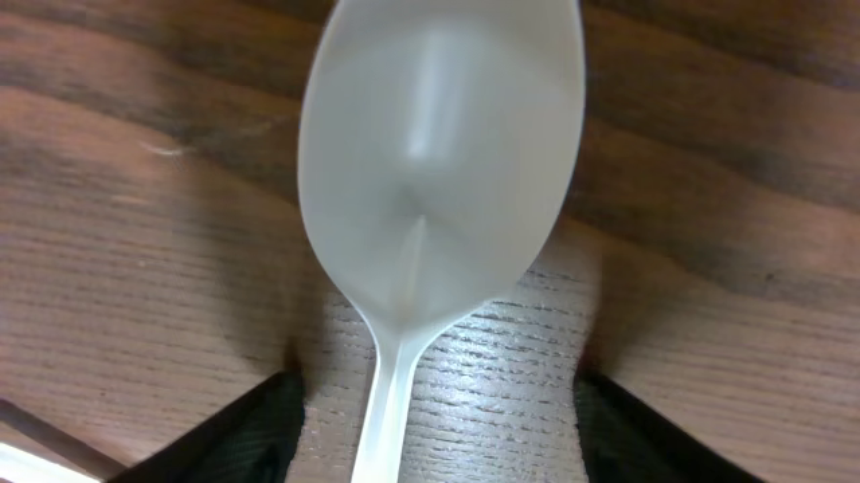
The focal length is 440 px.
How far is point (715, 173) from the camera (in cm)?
7.2
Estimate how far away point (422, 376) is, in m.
0.10
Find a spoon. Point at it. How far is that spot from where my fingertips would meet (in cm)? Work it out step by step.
Where the fingertips would meet: at (429, 396), depth ≈ 9.5 cm
Spoon: at (446, 94), depth ≈ 5.8 cm
Forward = object depth - fingertip depth = 5.8 - 9.5 = -3.7 cm
Right of the fingertips ≈ 0.3 cm
Down from the fingertips ≈ -5.4 cm
Total distance = sqrt(forward^2 + right^2 + down^2) = sqrt((-3.7)^2 + 0.3^2 + (-5.4)^2) = 6.6 cm
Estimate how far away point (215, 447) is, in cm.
6.2
